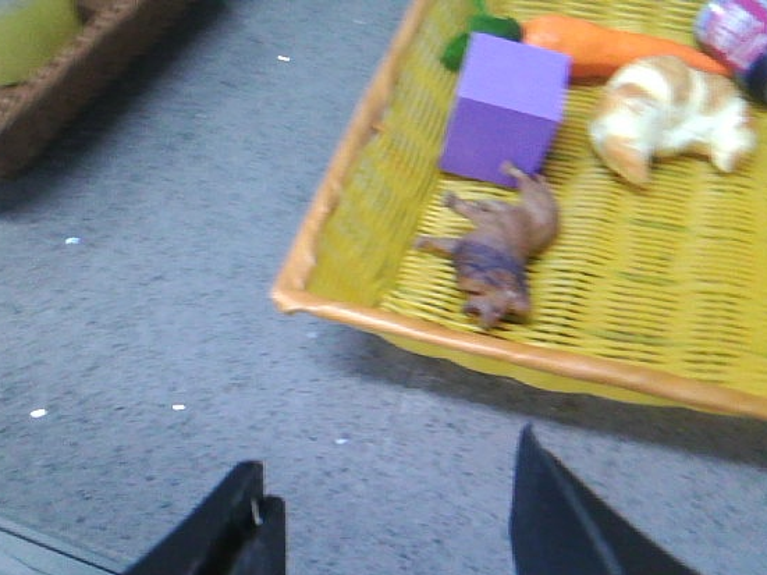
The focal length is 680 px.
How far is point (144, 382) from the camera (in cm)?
36.9
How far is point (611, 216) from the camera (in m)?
0.415
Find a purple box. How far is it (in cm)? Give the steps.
Location: (505, 117)
Edges: (491, 179), (523, 44)
Size in the image = sqrt((523 - 491)^2 + (179 - 44)^2) = 139 px
True size ≈ 8.1 cm
Depth = focal length * true size / size in the image = 680 * 8.1 / 139 = 39.6 cm
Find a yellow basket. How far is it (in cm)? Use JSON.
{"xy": [682, 288], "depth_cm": 38.3}
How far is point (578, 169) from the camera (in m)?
0.441
